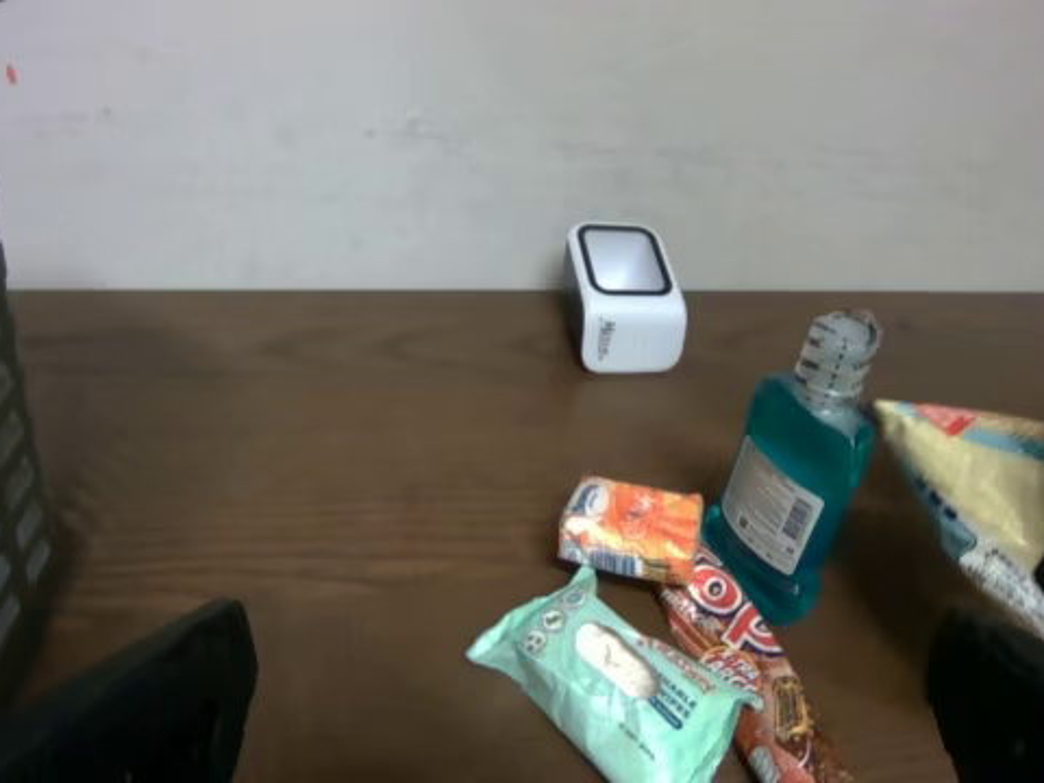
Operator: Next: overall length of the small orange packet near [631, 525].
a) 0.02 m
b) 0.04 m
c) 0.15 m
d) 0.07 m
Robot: d) 0.07 m
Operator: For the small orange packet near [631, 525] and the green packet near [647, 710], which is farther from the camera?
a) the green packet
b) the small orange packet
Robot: b) the small orange packet
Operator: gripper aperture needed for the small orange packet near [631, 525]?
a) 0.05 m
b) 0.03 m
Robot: a) 0.05 m
